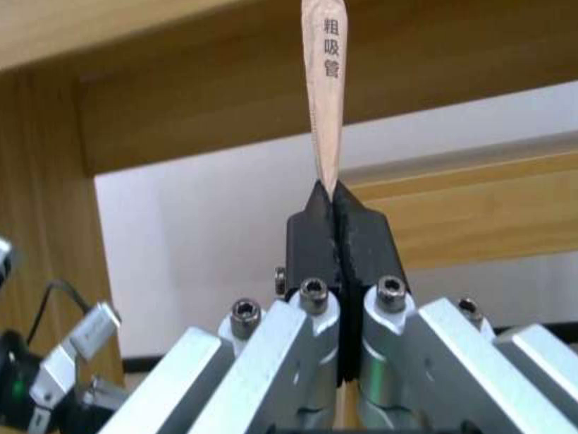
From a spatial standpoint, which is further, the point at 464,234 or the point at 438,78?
the point at 438,78

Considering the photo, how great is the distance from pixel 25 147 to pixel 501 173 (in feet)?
2.898

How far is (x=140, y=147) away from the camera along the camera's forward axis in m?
0.868

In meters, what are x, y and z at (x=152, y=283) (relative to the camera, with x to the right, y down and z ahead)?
(-0.510, 0.186, 1.307)

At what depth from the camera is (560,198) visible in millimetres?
380

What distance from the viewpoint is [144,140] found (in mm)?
862

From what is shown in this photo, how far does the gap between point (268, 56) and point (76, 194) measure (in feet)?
1.782

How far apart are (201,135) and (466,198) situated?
0.614 metres

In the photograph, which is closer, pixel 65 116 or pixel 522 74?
pixel 522 74

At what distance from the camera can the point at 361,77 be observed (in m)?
0.671

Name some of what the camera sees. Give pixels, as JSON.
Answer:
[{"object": "brown paper sleeve", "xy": [323, 72]}]

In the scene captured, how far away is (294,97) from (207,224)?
579mm

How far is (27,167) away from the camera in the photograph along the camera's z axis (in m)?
0.739

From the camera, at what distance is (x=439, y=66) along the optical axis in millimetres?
661

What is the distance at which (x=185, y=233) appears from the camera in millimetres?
1240

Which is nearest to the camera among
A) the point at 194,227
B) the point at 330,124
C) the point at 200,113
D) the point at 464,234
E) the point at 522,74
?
the point at 330,124

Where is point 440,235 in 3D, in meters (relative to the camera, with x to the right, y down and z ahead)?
(0.186, 0.017, 0.412)

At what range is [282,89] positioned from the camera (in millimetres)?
768
